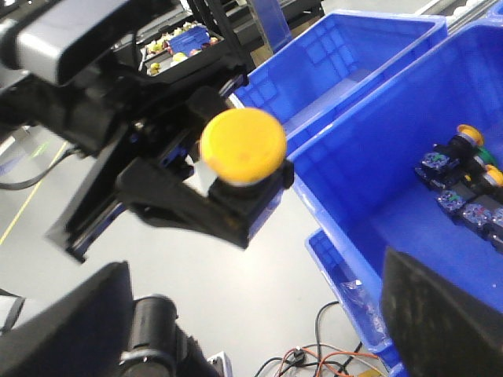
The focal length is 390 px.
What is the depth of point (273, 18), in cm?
93.8
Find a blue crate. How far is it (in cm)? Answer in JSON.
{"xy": [354, 50], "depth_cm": 92.5}
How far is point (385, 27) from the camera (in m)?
0.725
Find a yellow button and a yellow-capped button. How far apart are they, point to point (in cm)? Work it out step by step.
Yellow button: at (244, 140), depth ≈ 17.1 cm
Yellow-capped button: at (464, 129), depth ≈ 51.6 cm
Difference across the image ≈ 29.0 cm
Depth difference = 51.6 − 17.1 = 34.5 cm
Straight-line distance = √(difference across the image² + depth difference²) = √(29.0² + 34.5²) = 45.1 cm
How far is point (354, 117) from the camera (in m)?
0.524
